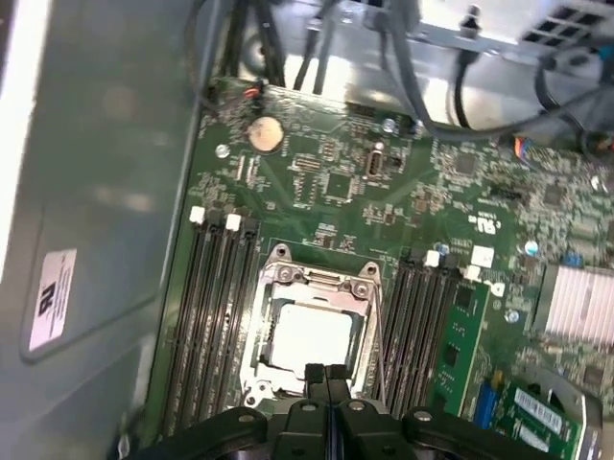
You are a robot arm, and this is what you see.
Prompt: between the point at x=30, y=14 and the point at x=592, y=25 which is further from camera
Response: It would be the point at x=592, y=25.

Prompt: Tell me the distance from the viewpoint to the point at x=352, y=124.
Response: 229mm.

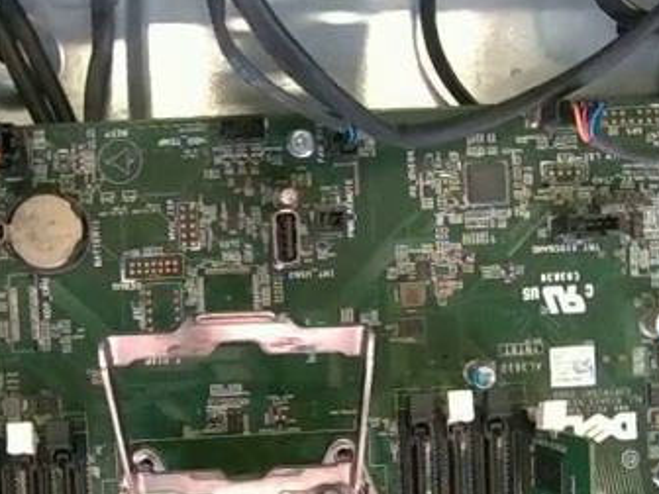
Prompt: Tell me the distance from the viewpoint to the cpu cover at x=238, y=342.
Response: 213mm.

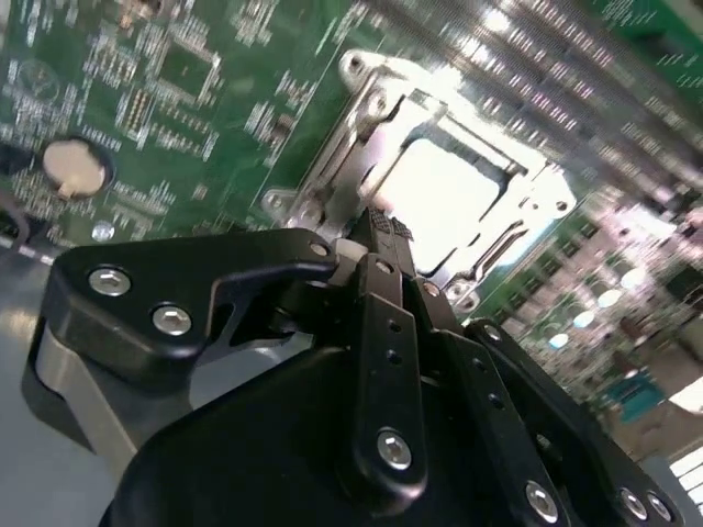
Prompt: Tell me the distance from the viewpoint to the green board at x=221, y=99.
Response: 144mm.

